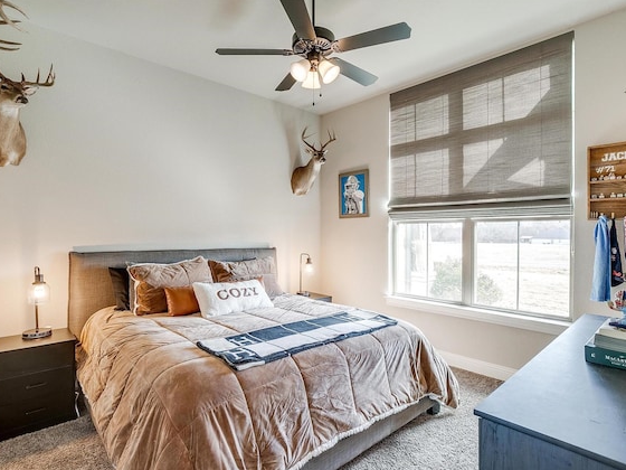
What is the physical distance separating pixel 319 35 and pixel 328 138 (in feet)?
8.56

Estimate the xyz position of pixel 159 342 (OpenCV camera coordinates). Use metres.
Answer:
(-0.89, 0.63, 2.00)

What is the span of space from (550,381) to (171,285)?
8.54 feet

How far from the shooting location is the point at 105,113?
311 centimetres

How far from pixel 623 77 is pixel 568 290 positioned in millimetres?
1672

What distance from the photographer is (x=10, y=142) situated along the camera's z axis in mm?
2519

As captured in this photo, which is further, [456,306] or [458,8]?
[456,306]

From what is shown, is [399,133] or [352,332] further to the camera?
[399,133]

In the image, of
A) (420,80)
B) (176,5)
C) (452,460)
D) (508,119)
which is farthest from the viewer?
(420,80)

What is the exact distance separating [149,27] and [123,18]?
0.19 metres

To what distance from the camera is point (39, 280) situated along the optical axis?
2.61 metres

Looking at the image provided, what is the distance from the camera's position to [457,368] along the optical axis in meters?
3.47

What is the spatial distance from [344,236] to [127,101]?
9.30 feet

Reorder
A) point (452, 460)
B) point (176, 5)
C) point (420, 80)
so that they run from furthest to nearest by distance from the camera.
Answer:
point (420, 80)
point (176, 5)
point (452, 460)

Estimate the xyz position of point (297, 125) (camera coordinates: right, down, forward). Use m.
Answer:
(-0.20, -1.44, 4.59)

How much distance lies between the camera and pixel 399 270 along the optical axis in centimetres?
412

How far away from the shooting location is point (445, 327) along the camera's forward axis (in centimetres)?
362

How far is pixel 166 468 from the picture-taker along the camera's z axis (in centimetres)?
138

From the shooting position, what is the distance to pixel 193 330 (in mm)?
2297

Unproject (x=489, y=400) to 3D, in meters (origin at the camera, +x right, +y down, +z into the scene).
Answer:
(0.54, 0.51, 1.07)

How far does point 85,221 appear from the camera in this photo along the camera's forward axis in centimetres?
300

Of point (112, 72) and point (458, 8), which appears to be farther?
point (112, 72)

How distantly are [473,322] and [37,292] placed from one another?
372 centimetres
